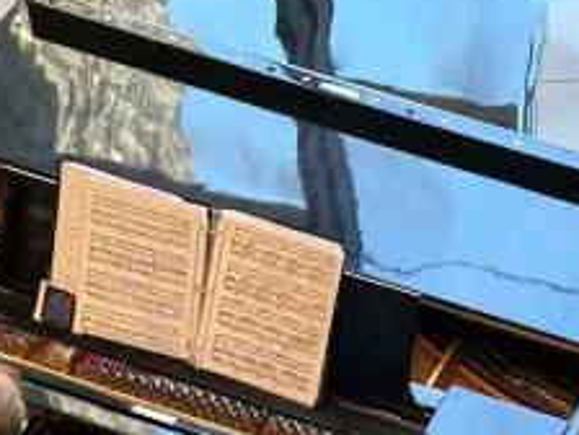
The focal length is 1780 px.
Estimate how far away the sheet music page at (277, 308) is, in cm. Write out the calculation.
Endpoints: (281, 225), (252, 388)
Real span ≈ 28.9 cm
Apparent span = √((281 - 252)² + (388 - 225)²) = 166 px
Depth = focal length × real span / apparent span = 1780 × 28.9 / 166 = 309.9 cm
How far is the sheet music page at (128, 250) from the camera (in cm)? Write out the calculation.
Endpoints: (65, 163), (191, 360)
Real span ≈ 41.5 cm
Apparent span = √((191 - 65)² + (360 - 163)²) = 234 px
Depth = focal length × real span / apparent span = 1780 × 41.5 / 234 = 315.7 cm
